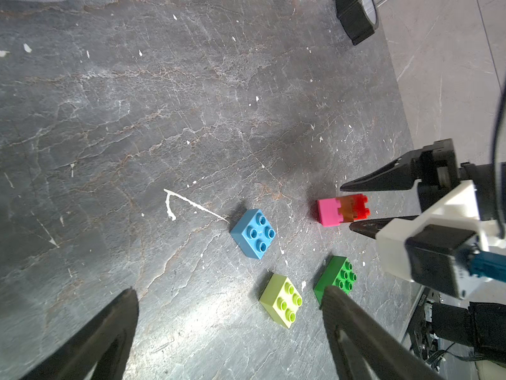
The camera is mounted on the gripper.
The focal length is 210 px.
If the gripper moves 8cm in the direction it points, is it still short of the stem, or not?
Yes.

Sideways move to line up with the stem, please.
Right by 14.4cm.

